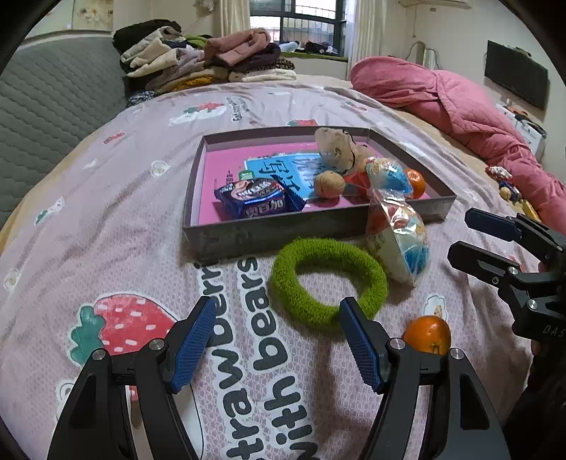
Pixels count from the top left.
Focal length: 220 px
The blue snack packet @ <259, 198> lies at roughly 18 centimetres from the camera.
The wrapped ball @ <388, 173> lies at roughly 19 centimetres from the camera.
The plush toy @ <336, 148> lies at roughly 23 centimetres from the camera.
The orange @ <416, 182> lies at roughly 21 centimetres from the camera.
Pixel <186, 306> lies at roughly 14 centimetres from the camera.
